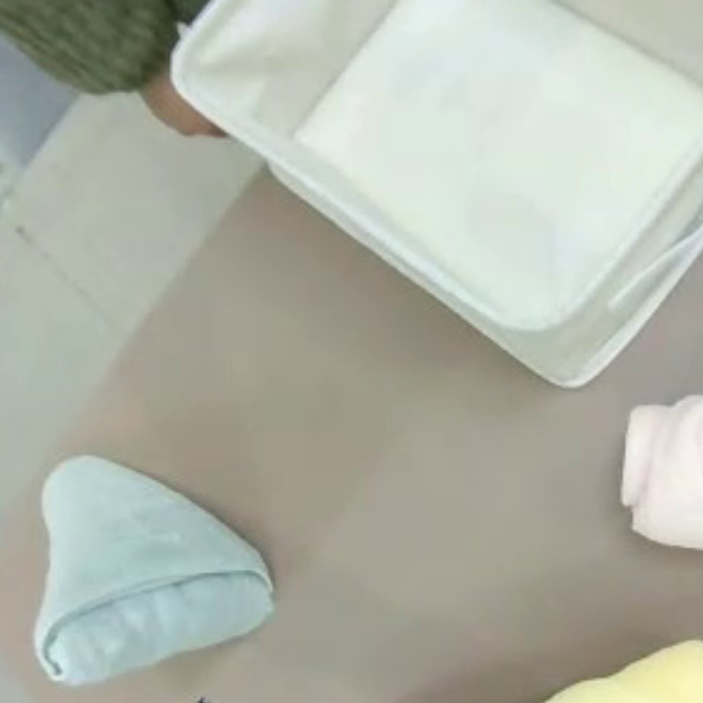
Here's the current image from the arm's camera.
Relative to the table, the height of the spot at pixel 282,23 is three inches.
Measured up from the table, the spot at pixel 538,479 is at zero inches.
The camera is twenty-one inches above the table.
